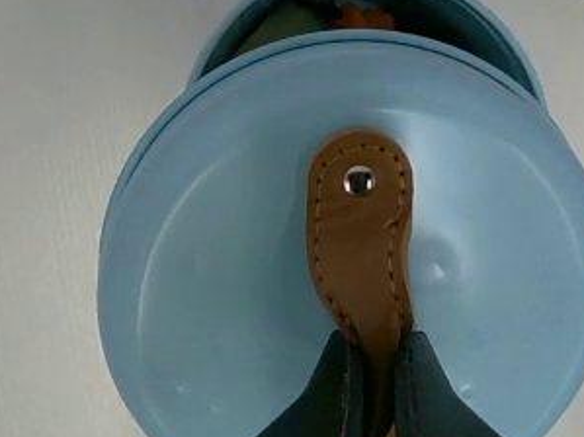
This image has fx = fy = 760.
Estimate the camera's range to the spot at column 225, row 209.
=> The depth is 14.5 centimeters.
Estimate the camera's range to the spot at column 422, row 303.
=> The depth is 14.7 centimeters.
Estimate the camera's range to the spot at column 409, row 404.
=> The depth is 9.9 centimeters.
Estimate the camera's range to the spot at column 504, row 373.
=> The depth is 15.1 centimeters.
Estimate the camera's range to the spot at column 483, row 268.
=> The depth is 14.6 centimeters.
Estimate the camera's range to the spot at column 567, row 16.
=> The depth is 34.8 centimeters.
